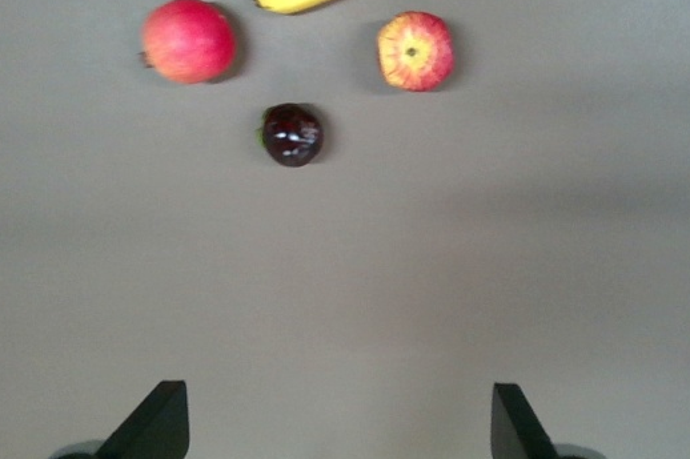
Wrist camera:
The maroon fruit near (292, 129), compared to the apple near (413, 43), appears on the left side in the image.
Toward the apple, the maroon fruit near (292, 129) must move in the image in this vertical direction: up.
